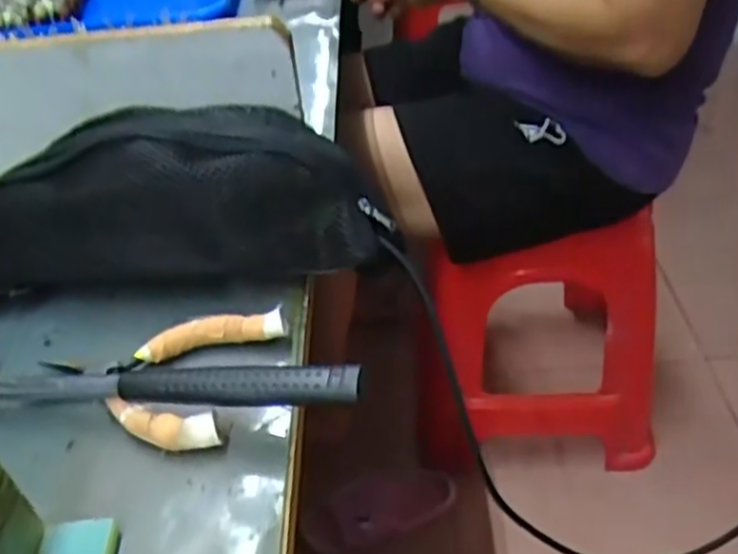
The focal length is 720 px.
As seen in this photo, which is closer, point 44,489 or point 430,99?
point 44,489

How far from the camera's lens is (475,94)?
36.56 inches

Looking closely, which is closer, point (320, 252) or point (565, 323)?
point (320, 252)

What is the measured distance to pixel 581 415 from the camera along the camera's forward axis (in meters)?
1.151

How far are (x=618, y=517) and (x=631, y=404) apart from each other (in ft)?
0.897

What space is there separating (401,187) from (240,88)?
0.428 meters

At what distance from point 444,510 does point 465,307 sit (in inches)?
14.36

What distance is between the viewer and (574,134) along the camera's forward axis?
85.8 cm

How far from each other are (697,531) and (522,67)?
3.027ft

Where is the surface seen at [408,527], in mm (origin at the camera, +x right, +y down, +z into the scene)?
(63, 399, 1149)

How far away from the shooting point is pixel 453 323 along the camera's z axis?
3.506 feet

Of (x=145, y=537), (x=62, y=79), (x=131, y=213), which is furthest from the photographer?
(x=62, y=79)

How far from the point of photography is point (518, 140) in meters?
0.877

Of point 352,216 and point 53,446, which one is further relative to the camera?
point 352,216

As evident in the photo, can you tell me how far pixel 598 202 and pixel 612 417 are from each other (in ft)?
1.370

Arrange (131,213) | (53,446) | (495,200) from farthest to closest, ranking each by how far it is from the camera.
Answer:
(495,200) → (131,213) → (53,446)

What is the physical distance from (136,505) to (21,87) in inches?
12.39

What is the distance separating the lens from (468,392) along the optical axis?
3.714 ft

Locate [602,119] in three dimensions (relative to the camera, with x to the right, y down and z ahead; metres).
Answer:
(0.266, -0.179, 0.823)

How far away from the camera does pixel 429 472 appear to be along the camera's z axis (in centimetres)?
120.0

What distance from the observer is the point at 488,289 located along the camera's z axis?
1.017 metres

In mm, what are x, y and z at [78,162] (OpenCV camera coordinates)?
(-177, -70, 437)

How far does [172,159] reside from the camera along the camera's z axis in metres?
0.424
